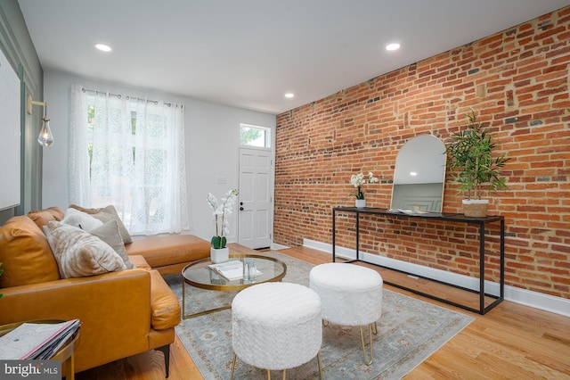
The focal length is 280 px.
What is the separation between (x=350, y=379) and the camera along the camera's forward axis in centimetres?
164

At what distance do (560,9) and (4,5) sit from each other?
4519 millimetres

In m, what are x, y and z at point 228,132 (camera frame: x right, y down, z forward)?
(-1.08, -1.10, 5.33)

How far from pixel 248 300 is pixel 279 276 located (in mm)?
745

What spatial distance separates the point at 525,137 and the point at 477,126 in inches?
17.2

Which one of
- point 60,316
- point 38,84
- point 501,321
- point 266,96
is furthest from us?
point 266,96

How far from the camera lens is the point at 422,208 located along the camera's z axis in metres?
3.42

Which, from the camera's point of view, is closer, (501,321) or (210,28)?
(501,321)

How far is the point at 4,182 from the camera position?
6.28 feet

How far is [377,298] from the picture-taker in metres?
1.87

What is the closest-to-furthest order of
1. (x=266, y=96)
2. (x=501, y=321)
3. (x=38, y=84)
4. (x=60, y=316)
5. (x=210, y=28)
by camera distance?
(x=60, y=316) < (x=501, y=321) < (x=210, y=28) < (x=38, y=84) < (x=266, y=96)

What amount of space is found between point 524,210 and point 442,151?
3.27ft

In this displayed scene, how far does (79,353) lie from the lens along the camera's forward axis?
4.72 ft

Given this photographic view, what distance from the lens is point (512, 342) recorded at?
6.77 feet

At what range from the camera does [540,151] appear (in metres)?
2.61

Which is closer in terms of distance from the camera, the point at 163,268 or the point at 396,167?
the point at 163,268

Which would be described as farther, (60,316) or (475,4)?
(475,4)

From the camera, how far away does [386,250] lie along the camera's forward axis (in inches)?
154

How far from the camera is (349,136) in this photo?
4438 mm

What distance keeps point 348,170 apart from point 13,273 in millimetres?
3935

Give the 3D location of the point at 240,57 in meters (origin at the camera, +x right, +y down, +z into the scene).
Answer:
(-0.54, -1.61, 3.39)

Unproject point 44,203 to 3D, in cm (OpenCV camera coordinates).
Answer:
(-329, 19, 381)

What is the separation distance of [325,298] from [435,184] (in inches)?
89.1
